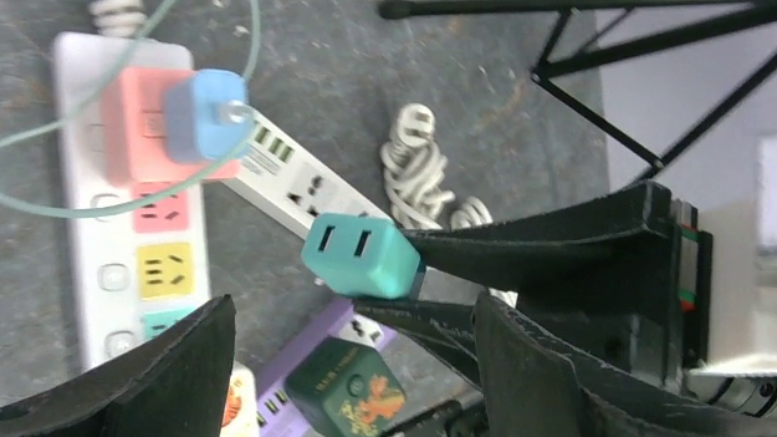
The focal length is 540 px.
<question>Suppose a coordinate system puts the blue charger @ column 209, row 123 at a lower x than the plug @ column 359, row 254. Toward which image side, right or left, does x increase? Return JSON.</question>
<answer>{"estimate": "right"}</answer>
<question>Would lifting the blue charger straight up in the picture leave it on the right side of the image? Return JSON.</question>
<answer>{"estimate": "no"}</answer>
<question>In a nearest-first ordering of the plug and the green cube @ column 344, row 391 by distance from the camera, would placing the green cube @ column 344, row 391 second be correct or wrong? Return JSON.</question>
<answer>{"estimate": "correct"}</answer>
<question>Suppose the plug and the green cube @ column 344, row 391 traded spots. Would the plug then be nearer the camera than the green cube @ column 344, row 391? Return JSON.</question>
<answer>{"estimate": "no"}</answer>
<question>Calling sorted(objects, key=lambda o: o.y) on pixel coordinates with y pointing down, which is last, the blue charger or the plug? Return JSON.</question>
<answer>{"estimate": "the plug"}</answer>
